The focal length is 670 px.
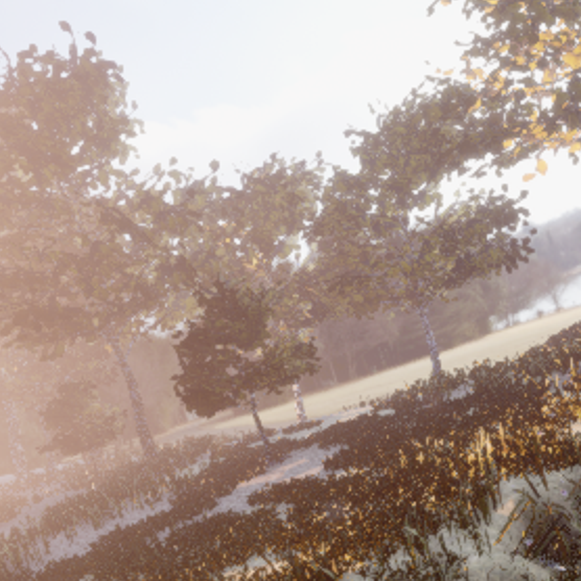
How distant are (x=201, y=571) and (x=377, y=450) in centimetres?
1115

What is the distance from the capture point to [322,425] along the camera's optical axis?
40.9m

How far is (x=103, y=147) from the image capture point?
4494cm

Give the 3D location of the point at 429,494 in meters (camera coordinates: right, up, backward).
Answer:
(3.89, -5.71, -17.79)

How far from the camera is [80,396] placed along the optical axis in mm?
49761

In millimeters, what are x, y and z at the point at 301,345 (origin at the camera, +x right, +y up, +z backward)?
(596, -2890, -32668)

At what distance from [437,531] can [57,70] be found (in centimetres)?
3679

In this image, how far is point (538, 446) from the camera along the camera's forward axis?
1860 centimetres

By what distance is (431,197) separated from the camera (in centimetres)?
4755

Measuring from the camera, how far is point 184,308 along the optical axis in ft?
164

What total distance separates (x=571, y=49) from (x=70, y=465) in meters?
56.8

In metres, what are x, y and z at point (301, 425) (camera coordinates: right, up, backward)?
(0.76, -8.72, -41.63)

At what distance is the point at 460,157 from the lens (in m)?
42.8

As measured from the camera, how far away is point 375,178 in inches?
1757

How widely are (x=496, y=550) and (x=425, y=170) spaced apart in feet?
123

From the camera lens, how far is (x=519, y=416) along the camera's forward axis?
23.2m

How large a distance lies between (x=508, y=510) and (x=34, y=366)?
5545 cm
